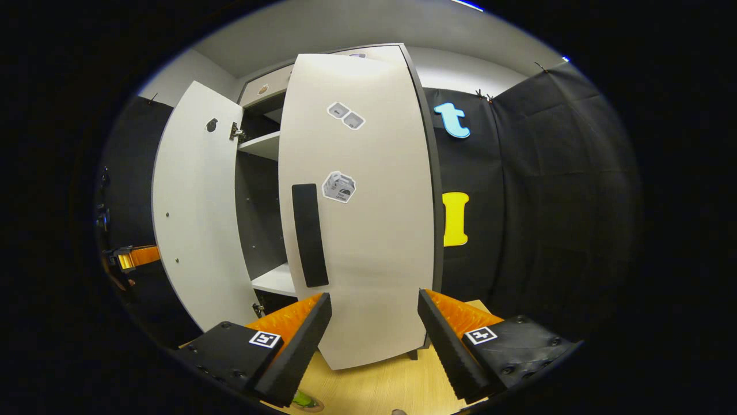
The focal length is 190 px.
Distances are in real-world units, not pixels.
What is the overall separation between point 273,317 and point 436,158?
1.176 ft

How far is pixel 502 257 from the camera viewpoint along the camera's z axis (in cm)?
88.3

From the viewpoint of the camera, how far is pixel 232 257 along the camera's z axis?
14.33 inches

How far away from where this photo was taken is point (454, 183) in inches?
36.95

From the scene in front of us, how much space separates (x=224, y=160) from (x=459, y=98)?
1317mm

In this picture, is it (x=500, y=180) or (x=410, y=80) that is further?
(x=500, y=180)

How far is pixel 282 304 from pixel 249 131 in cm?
68.5

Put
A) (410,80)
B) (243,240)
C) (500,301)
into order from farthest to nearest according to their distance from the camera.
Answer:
(500,301) → (243,240) → (410,80)

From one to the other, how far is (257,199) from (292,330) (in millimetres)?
523

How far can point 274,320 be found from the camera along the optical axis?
0.09m

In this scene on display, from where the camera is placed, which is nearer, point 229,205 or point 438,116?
point 229,205

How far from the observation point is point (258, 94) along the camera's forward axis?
353 millimetres

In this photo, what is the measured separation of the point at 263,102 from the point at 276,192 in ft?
1.16

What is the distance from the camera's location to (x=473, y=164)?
911 mm

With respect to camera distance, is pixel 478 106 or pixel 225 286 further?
pixel 478 106

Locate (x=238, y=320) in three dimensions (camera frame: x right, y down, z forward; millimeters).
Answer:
(-361, 338, 318)

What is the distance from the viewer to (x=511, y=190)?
32.45 inches

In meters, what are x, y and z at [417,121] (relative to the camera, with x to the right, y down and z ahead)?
(0.096, -0.205, 0.314)

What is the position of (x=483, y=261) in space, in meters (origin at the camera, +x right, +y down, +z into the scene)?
(0.707, 0.344, 0.945)

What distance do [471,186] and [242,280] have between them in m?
1.15

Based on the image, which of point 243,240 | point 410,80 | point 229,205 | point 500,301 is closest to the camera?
point 410,80

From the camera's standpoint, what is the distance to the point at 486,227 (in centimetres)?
93.1

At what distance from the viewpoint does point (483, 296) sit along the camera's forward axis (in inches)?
37.25
